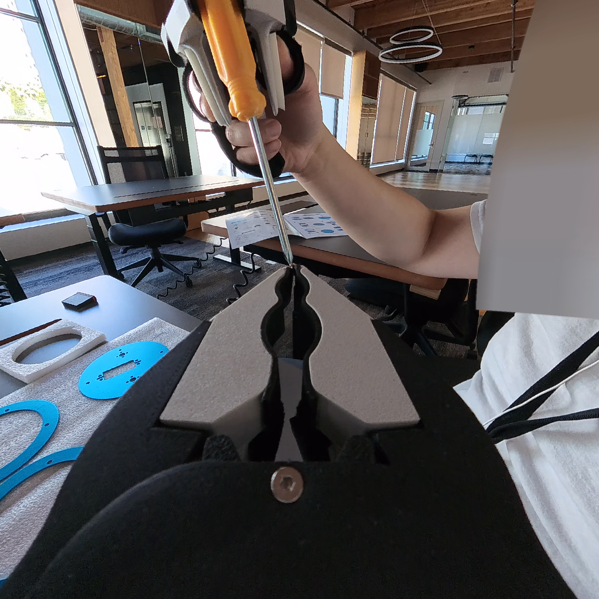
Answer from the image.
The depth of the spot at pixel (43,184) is 275.2 centimetres.
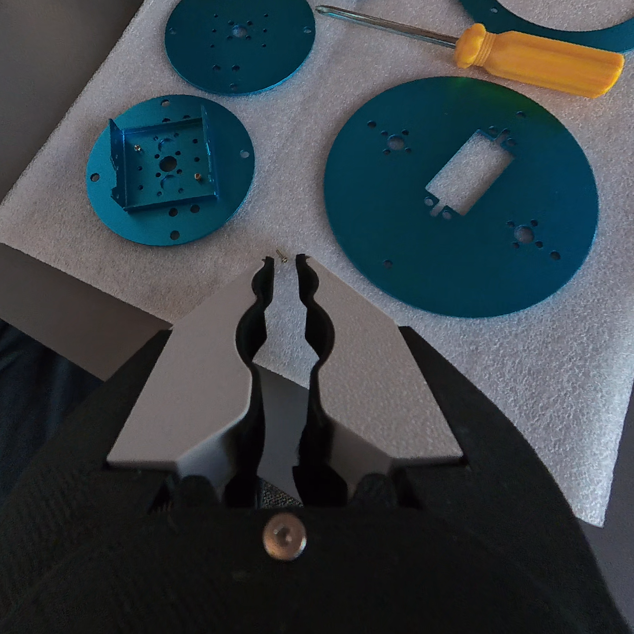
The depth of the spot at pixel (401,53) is 17.5 centimetres.
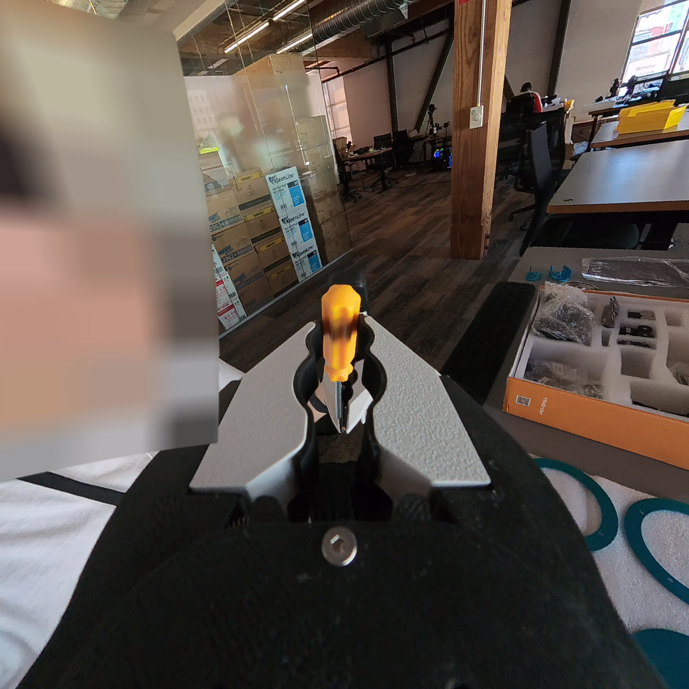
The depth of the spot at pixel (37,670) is 4.1 centimetres.
